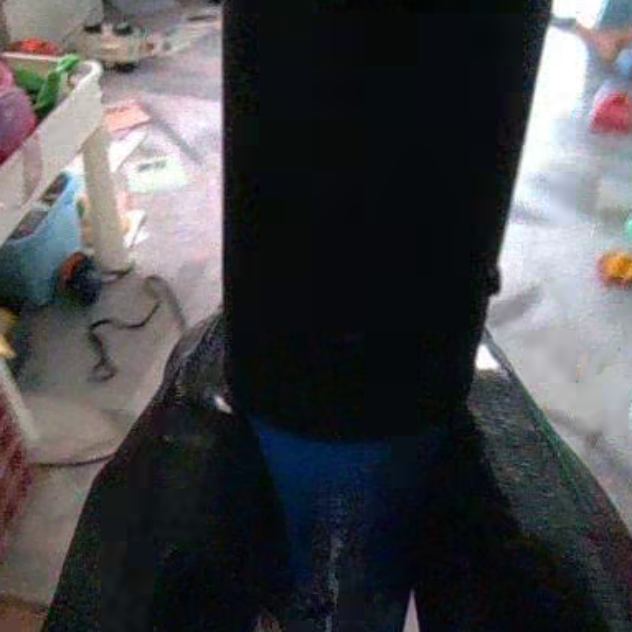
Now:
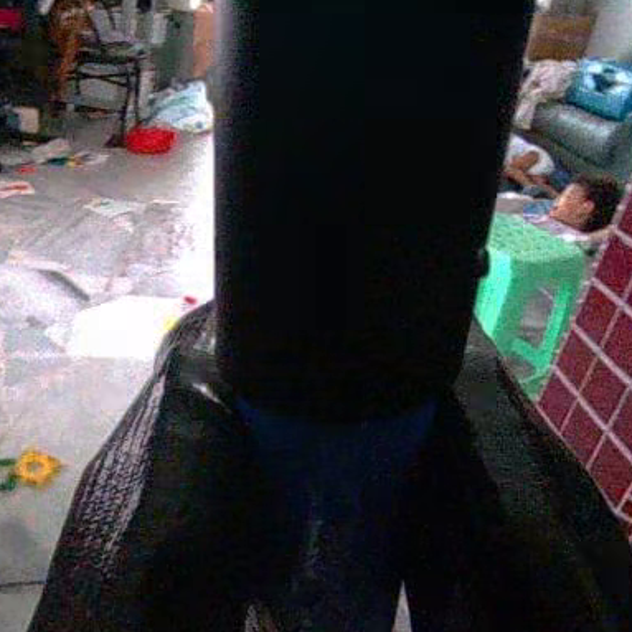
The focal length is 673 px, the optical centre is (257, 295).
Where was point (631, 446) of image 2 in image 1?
out of view
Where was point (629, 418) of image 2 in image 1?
out of view
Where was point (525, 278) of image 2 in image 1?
out of view
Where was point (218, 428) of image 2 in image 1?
on the gripper
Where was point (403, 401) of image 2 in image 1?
on the gripper
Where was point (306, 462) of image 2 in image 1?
on the gripper
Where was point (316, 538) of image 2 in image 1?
on the gripper
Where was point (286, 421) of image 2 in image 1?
on the gripper
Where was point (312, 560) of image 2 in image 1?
on the gripper
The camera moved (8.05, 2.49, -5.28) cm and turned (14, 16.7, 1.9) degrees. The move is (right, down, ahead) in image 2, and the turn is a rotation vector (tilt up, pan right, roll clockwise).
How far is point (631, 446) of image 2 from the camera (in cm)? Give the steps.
In image 1: out of view, so can't triangulate
Depth ≈ 55.0 cm
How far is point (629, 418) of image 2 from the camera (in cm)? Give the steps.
In image 1: out of view, so can't triangulate
Depth ≈ 55.4 cm
